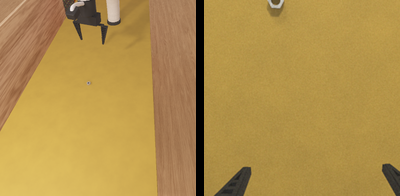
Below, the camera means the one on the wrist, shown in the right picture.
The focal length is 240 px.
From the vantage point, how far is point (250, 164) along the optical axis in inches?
13.12

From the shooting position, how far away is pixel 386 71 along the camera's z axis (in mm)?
300

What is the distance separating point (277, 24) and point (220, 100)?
12.0 cm

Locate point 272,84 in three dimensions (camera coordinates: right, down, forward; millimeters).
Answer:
(-38, -17, 304)

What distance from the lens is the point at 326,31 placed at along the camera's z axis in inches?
11.30

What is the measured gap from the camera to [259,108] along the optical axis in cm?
31.2

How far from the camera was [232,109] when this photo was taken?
1.023 ft

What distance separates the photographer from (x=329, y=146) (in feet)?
1.07

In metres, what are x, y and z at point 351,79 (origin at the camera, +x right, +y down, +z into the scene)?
(0.063, -0.024, 0.302)

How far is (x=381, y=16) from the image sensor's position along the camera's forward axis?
283mm

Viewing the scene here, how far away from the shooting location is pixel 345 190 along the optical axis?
1.135 feet

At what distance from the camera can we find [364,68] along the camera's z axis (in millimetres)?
299

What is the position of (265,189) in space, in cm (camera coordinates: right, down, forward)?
(-5.4, 13.4, 34.4)
